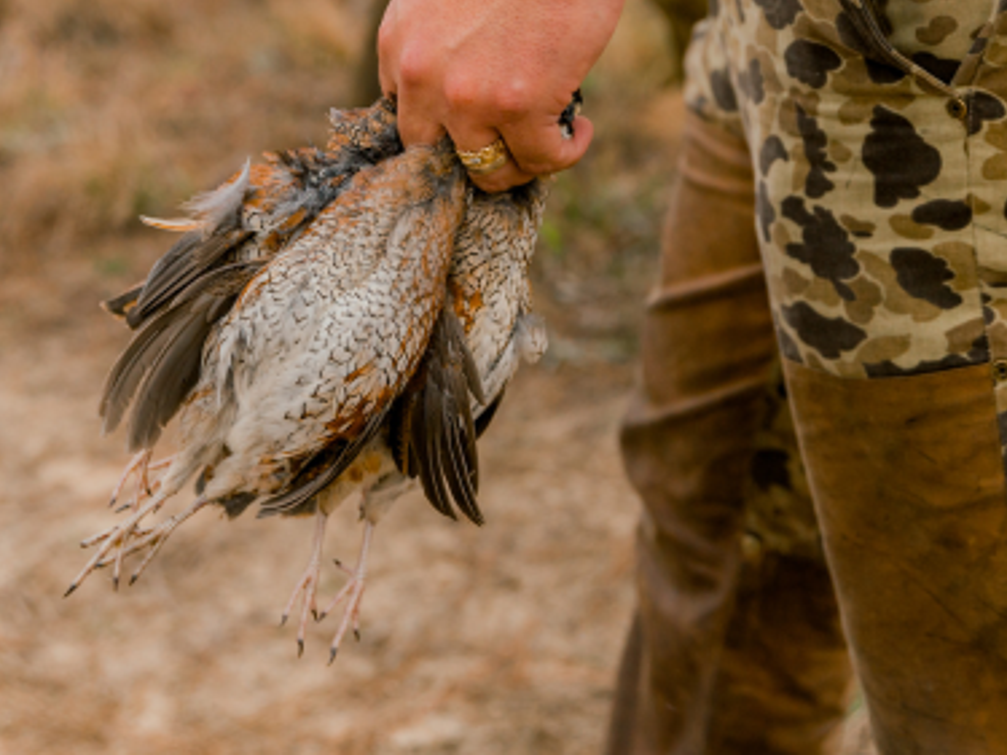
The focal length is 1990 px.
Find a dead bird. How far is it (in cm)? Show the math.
Location: (323, 345)
Opposite edges: (71, 587), (533, 184)
Size in the image = sqrt((533 - 71)^2 + (587 - 184)^2) = 613 px
Real size ≈ 27.5 cm
Distance from the camera = focal length * real size / size in the image = 1990 * 27.5 / 613 = 89.3 cm
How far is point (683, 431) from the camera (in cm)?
116.3
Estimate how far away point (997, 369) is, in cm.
87.2
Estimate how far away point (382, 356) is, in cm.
85.9
